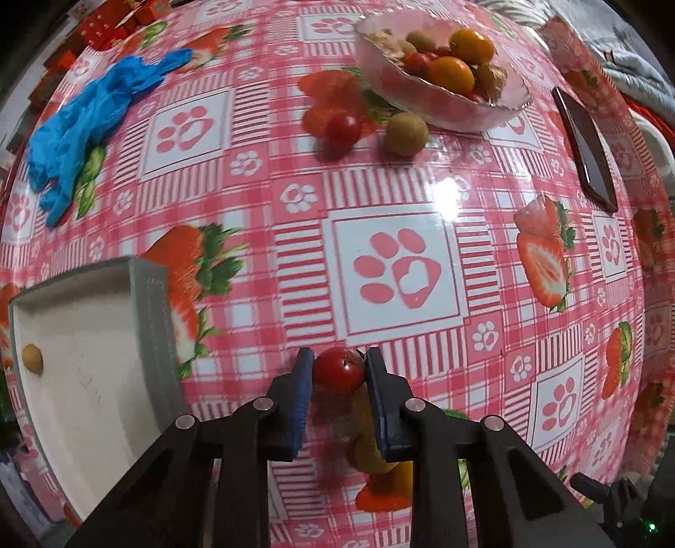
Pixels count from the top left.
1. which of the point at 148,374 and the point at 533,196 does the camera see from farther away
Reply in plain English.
The point at 533,196 is further.
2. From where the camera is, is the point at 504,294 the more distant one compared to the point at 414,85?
Yes.
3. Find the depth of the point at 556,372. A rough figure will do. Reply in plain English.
14 centimetres from the camera.
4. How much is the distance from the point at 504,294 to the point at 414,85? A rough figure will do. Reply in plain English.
Around 13 centimetres.
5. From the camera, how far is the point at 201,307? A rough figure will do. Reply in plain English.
Roughly 13 centimetres from the viewpoint.
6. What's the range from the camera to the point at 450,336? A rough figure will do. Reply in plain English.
Roughly 14 centimetres.
